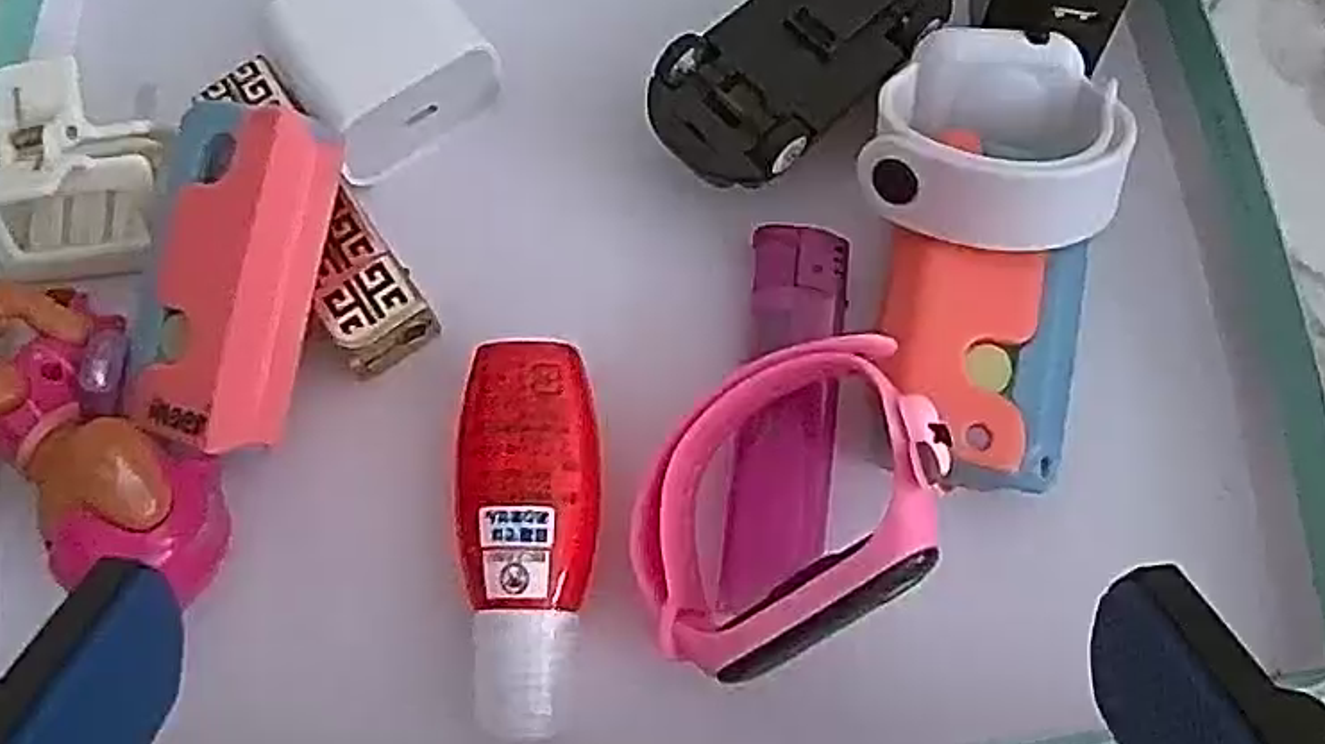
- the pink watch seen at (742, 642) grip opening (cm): 6.3
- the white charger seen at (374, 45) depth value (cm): 23.5
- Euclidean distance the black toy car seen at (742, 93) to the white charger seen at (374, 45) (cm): 8.1
